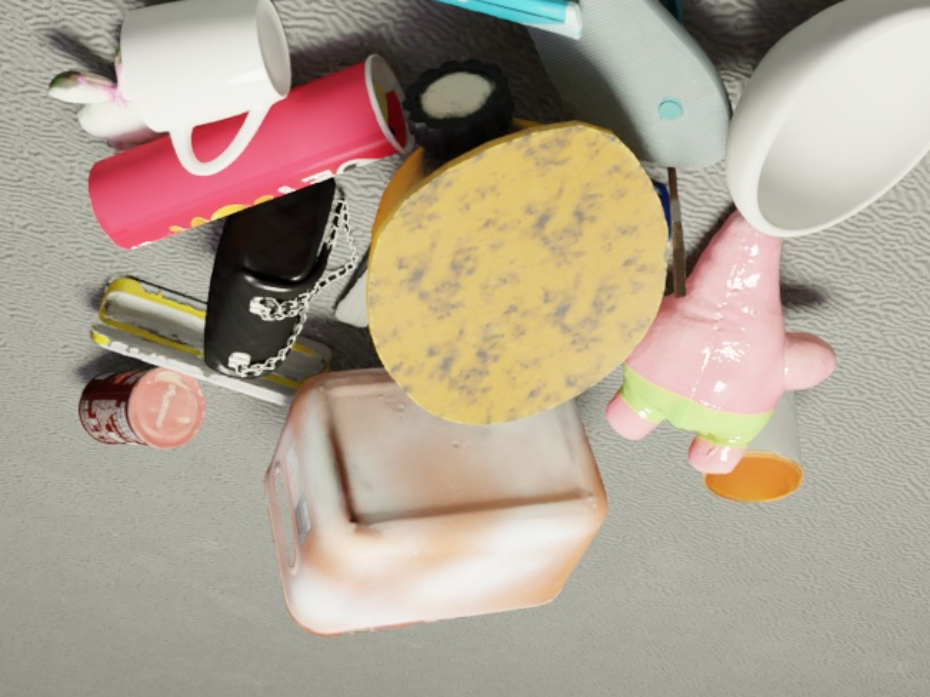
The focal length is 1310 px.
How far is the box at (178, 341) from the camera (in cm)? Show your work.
Edge pixels: (100, 298), (324, 371)
Physical size parallel to the image plane ≈ 20.7 cm
Size in pixels = sqrt((324 - 100)^2 + (371 - 298)^2) = 236 px
Distance from the camera = focal length * physical size / size in pixels = 1310 * 20.7 / 236 = 114.9 cm
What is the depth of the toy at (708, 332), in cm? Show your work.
Edge pixels: (778, 238), (627, 439)
Physical size parallel to the image plane ≈ 19.6 cm
Size in pixels = sqrt((778 - 627)^2 + (439 - 238)^2) = 251 px
Distance from the camera = focal length * physical size / size in pixels = 1310 * 19.6 / 251 = 102.3 cm
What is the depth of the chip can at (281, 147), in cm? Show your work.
Edge pixels: (94, 215), (401, 98)
Physical size parallel to the image plane ≈ 22.7 cm
Size in pixels = sqrt((401 - 94)^2 + (215 - 98)^2) = 329 px
Distance from the camera = focal length * physical size / size in pixels = 1310 * 22.7 / 329 = 90.4 cm
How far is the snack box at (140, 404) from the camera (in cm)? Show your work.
Edge pixels: (77, 408), (204, 408)
Physical size parallel to the image plane ≈ 11.4 cm
Size in pixels = 204 - 77 = 127 px
Distance from the camera = focal length * physical size / size in pixels = 1310 * 11.4 / 127 = 117.6 cm
